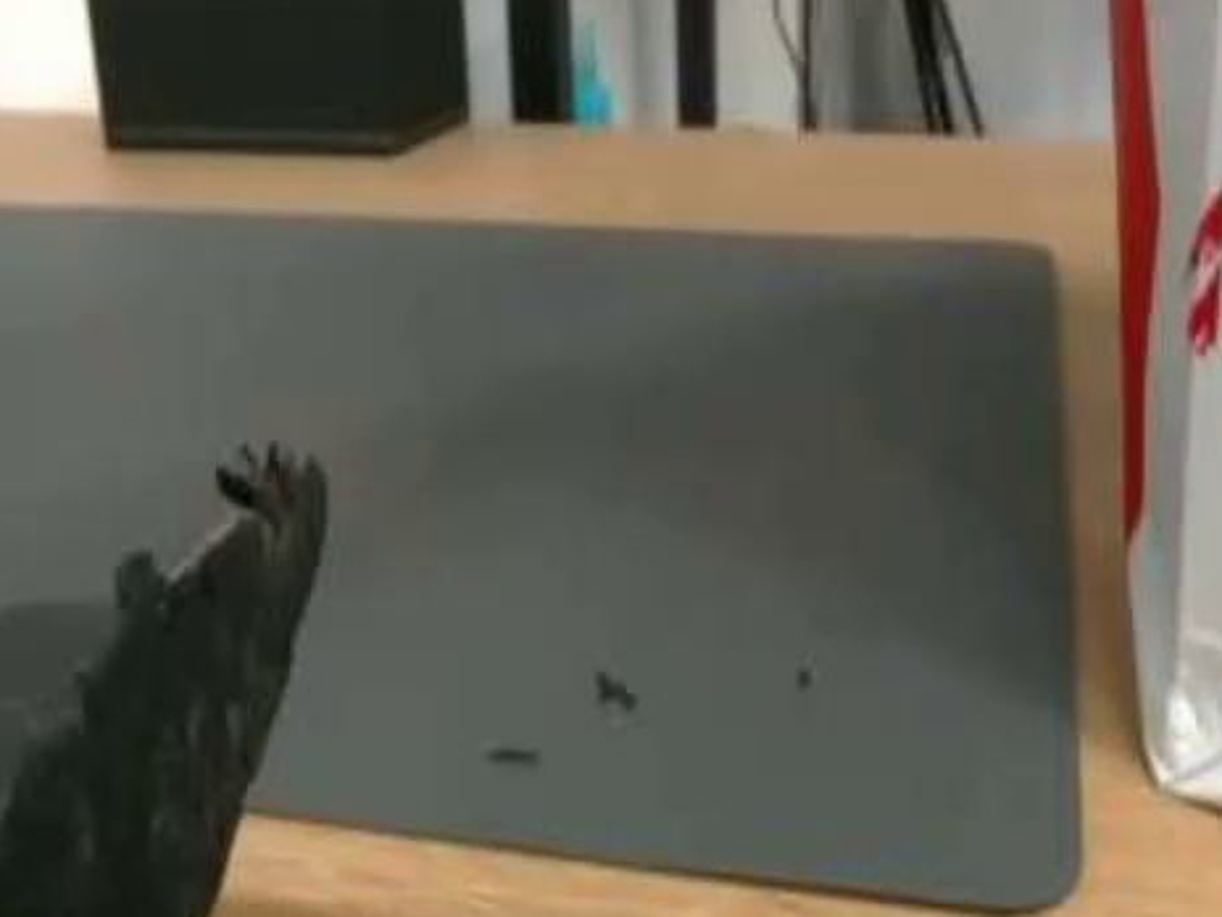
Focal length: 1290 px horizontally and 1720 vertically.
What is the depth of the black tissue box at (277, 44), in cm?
79.6
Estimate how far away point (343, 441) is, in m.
0.425
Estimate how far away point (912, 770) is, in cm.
27.4
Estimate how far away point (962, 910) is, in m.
0.242
